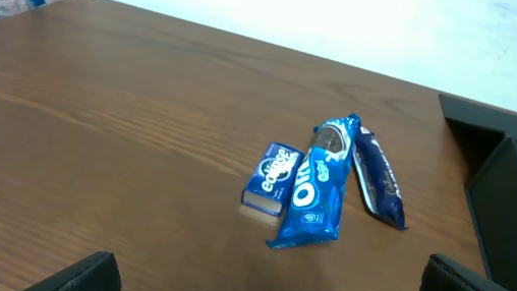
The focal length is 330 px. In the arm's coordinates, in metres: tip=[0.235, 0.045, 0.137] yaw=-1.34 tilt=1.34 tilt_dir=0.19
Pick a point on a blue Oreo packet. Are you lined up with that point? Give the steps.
Blue Oreo packet: at (309, 226)
Spot straight below the gripper: below the picture
Gap right in the picture ≈ 0.054 m
Gap up in the picture ≈ 0.114 m
Picture right, in the arm's axes = (cos(yaw), sin(yaw)) = (cos(-1.34), sin(-1.34)) = (0.229, -0.973)
Picture up, in the arm's axes = (-sin(yaw), cos(yaw)) = (0.973, 0.229)
Move = gap right * picture right + gap up * picture up = 0.054 * (0.229, -0.973) + 0.114 * (0.973, 0.229) = (0.123, -0.026) m
Goal = tip + move = (0.235, 0.045) + (0.123, -0.026) = (0.358, 0.019) m
Length of the move = sqrt(0.123^2 + (-0.026)^2) = 0.126 m
Lined up (within 0.02 m)? 0.126 >= 0.02, so no
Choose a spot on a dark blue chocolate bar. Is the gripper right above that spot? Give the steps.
Dark blue chocolate bar: at (378, 183)
Spot straight below the gripper: below the picture
Gap right in the picture ≈ 0.133 m
Gap up in the picture ≈ 0.185 m
Picture right, in the arm's axes = (cos(yaw), sin(yaw)) = (cos(-1.34), sin(-1.34)) = (0.229, -0.973)
Picture up, in the arm's axes = (-sin(yaw), cos(yaw)) = (0.973, 0.229)
Move = gap right * picture right + gap up * picture up = 0.133 * (0.229, -0.973) + 0.185 * (0.973, 0.229) = (0.210, -0.087) m
Goal = tip + move = (0.235, 0.045) + (0.210, -0.087) = (0.445, -0.042) m
Length of the move = sqrt(0.210^2 + (-0.087)^2) = 0.227 m
Lined up (within 0.02 m)? 0.227 >= 0.02, so no
